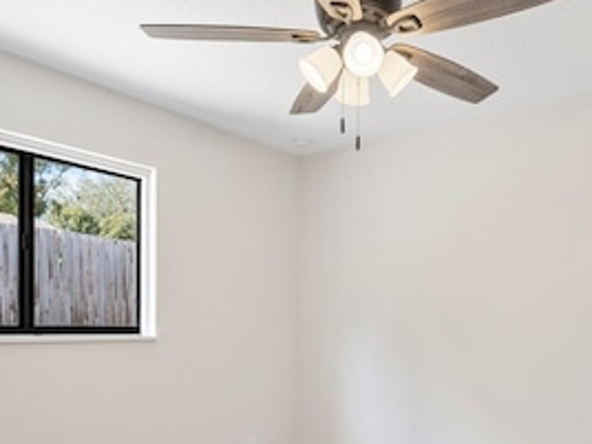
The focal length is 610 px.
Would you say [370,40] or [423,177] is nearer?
[370,40]

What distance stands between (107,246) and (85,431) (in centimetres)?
97

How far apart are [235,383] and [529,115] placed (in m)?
2.34

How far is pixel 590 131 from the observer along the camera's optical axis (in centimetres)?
301

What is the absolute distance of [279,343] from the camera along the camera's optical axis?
4.08 meters

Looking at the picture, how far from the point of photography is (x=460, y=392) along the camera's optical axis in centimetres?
333

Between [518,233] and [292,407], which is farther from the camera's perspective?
[292,407]

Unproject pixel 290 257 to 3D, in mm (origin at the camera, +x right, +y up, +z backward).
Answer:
(-15, -264, -4245)

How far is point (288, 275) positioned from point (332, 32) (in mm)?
2483

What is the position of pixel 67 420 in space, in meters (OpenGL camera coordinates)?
(-1.08, -0.97, -2.97)

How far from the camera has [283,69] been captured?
295cm

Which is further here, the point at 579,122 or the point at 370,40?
the point at 579,122

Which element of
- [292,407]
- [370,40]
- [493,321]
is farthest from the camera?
[292,407]

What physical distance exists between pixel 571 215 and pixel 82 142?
2.48 metres

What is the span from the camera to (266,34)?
1.94 metres

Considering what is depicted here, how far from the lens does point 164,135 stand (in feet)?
11.8

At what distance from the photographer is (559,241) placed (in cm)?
305

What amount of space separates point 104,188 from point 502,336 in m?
2.30

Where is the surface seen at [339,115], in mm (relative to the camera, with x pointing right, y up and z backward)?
(267, 578, -3542)

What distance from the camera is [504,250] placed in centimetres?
326

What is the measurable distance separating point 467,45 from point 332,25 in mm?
950

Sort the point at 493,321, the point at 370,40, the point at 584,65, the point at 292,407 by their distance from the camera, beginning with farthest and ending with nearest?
the point at 292,407 → the point at 493,321 → the point at 584,65 → the point at 370,40

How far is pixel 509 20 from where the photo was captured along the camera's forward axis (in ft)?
7.90
